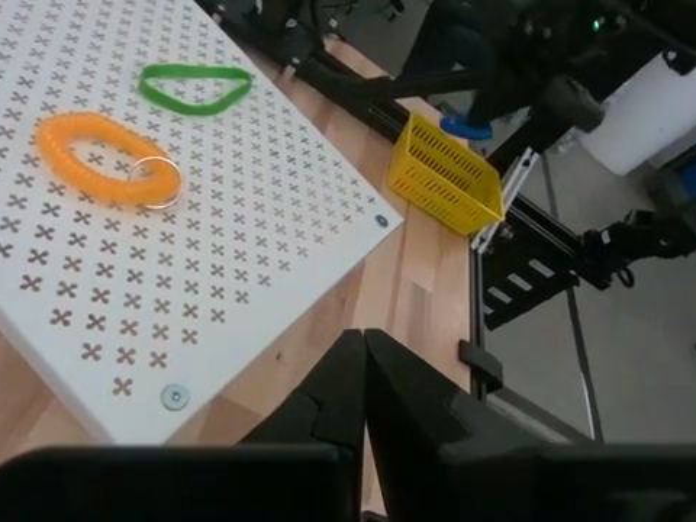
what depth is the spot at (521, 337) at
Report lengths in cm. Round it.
215

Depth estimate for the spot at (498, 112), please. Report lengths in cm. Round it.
48

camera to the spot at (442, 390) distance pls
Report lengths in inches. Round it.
3

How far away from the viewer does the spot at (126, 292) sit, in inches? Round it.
7

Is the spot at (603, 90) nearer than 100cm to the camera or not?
yes

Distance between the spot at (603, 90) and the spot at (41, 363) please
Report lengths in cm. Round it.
63

